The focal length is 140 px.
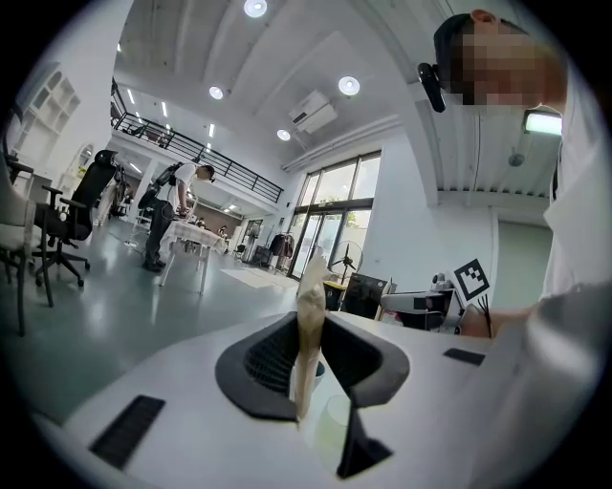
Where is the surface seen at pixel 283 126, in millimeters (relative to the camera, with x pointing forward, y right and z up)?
(4761, -880, 4614)

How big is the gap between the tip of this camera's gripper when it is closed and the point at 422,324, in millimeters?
239

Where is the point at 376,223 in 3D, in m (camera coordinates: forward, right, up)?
(2.801, 1.457, 0.416)

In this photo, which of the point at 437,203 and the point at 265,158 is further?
the point at 265,158

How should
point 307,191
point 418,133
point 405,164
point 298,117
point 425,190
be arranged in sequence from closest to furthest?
point 418,133 < point 425,190 < point 405,164 < point 298,117 < point 307,191

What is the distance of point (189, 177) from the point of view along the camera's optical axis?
148.9 centimetres

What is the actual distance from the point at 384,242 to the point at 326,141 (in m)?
3.841

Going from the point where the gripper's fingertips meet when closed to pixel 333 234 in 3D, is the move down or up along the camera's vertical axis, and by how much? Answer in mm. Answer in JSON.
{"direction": "up", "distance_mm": 292}

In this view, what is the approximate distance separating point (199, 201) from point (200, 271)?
5897mm

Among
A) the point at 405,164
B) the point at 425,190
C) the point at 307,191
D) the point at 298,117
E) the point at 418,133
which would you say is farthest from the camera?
the point at 307,191

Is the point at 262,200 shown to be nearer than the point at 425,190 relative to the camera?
No

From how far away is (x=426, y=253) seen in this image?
1.965 m

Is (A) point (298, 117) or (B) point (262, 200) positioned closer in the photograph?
(A) point (298, 117)

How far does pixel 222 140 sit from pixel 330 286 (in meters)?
6.653

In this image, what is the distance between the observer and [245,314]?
1.403 metres

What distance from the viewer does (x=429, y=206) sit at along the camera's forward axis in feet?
6.775

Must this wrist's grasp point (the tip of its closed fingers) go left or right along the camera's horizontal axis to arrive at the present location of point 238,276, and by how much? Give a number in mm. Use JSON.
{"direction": "left", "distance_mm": 1423}

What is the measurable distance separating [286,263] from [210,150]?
5.101m

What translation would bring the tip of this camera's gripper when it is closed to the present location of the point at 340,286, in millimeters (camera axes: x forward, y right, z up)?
(2275, 593, -688)

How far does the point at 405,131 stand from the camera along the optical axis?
42.47 inches

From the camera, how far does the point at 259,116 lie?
4.513 meters

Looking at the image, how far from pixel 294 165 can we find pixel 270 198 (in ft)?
5.766

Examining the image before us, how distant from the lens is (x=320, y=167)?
5130 millimetres

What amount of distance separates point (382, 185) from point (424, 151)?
5.796ft

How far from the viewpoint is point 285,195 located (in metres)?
6.061

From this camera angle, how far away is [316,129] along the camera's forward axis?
410.2 centimetres

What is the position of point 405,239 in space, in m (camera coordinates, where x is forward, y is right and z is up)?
(2.276, 1.783, 0.067)
